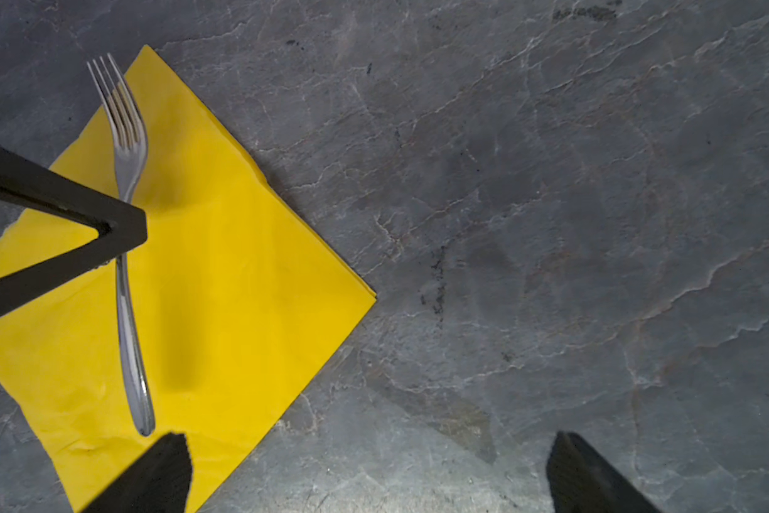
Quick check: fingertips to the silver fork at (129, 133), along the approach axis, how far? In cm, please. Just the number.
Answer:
17.5
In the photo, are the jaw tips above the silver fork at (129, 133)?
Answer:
no
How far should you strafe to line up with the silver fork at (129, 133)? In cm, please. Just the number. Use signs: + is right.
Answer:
-13.2
